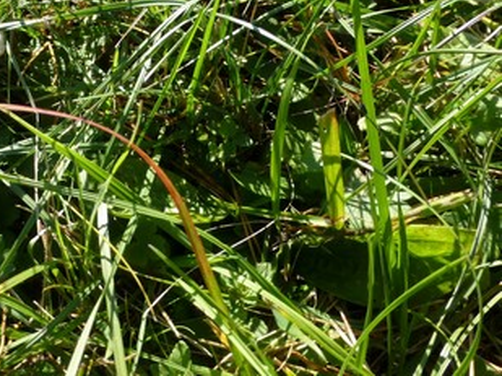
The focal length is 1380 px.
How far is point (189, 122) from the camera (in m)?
0.452
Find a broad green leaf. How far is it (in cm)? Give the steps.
Pixel: (354, 267)
Opposite edges: (296, 272), (467, 254)
Apparent span = √((467 - 296)² + (272 - 254)²) = 172 px
Physical span ≈ 5.2 cm
Distance from the camera = focal length · physical span / apparent span = 1380 · 5.2 / 172 = 41.7 cm
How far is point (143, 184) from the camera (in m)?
0.440
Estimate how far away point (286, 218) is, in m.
0.433
